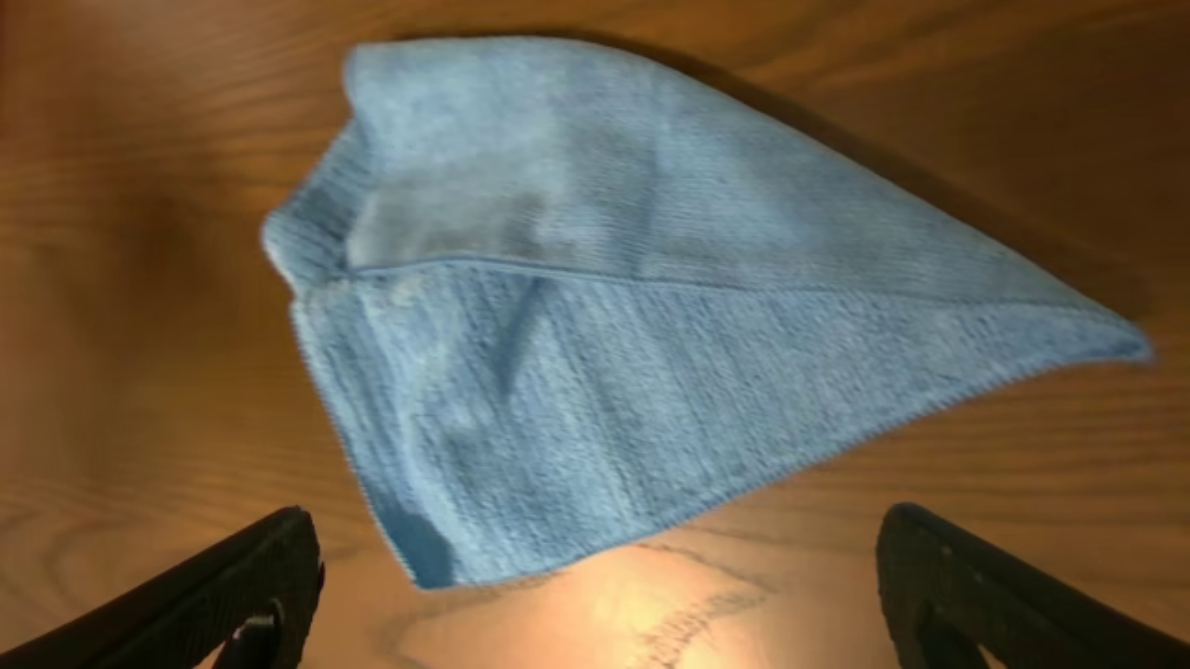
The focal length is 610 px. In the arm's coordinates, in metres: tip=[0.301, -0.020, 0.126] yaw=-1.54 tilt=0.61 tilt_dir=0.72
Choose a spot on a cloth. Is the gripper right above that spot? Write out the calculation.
Cloth: pixel (629, 303)
Where the gripper would land: (741, 439)
Offset right in the picture ~ -0.043 m
Offset up in the picture ~ 0.050 m
Picture right, in the arm's axes = (cos(yaw), sin(yaw)) = (cos(-1.54), sin(-1.54)) = (0.031, -1.000)
Picture up, in the arm's axes = (-sin(yaw), cos(yaw)) = (1.000, 0.031)
Move = offset right * picture right + offset up * picture up = -0.043 * (0.031, -1.000) + 0.050 * (1.000, 0.031) = (0.049, 0.045) m
New position = tip + move = (0.301, -0.020) + (0.049, 0.045) = (0.350, 0.025) m
Length of the move = sqrt(0.049**2 + 0.045**2) = 0.067 m
Lined up (within 0.02 m)? 0.067 >= 0.02, so no
